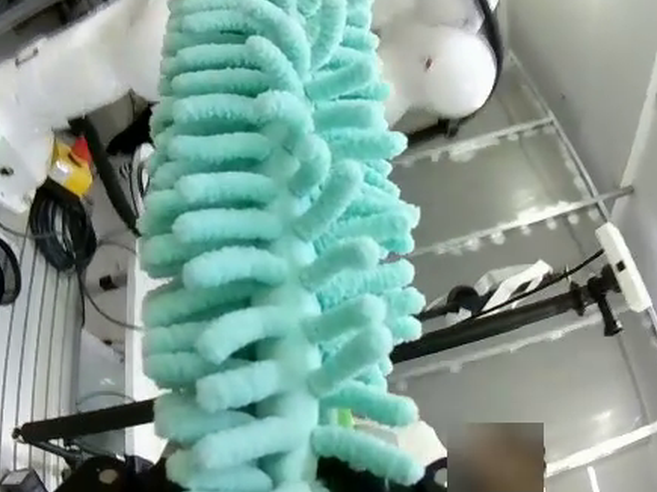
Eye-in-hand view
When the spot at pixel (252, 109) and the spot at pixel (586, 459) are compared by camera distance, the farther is the spot at pixel (586, 459).
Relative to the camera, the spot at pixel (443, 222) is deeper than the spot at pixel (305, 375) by 263.0cm.
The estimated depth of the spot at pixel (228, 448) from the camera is 8.6cm.
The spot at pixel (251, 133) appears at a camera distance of 10.9cm.
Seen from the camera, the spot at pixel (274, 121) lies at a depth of 11.0cm.
